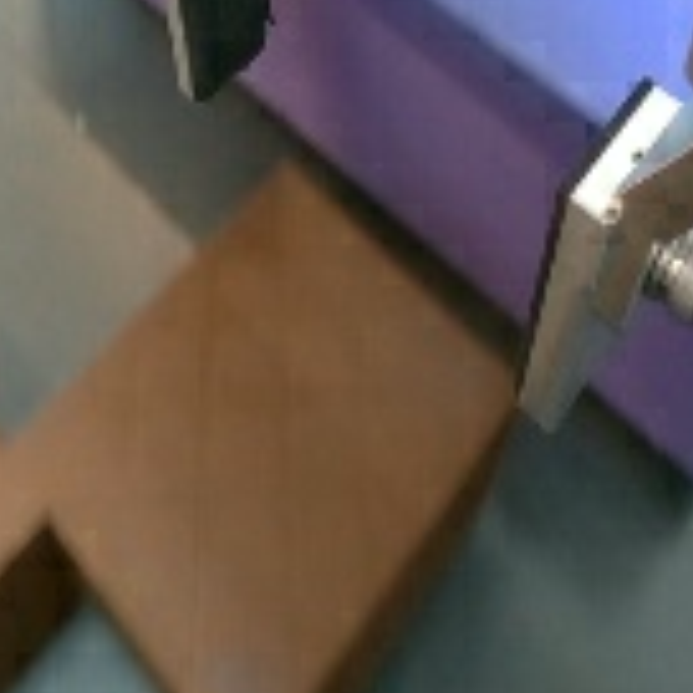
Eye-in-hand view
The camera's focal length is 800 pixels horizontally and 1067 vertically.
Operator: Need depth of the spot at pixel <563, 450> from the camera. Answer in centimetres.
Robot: roughly 17.4 cm
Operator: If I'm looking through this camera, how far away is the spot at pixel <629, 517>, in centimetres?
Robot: roughly 16.8 cm
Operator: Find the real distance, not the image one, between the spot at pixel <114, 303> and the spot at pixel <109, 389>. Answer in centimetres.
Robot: roughly 4.7 cm
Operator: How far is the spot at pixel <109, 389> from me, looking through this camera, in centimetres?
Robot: roughly 14.0 cm
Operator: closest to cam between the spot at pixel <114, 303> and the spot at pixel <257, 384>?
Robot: the spot at pixel <257, 384>
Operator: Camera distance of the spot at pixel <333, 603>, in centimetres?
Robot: roughly 12.6 cm
